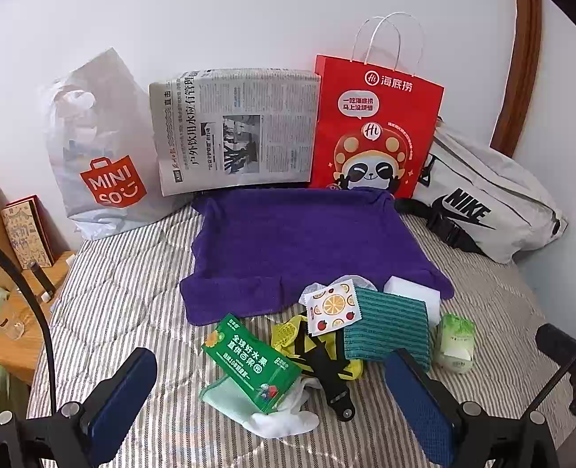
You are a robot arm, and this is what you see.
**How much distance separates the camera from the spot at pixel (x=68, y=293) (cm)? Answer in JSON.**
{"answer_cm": 32.3}

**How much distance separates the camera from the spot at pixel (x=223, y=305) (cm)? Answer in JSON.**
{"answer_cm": 32.1}

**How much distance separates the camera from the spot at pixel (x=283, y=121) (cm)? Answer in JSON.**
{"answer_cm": 43.2}

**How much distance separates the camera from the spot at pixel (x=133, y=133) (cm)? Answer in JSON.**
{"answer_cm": 32.1}

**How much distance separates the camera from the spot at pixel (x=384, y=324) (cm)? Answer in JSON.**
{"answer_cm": 27.7}

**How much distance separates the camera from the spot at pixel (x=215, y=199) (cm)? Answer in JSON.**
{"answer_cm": 46.1}

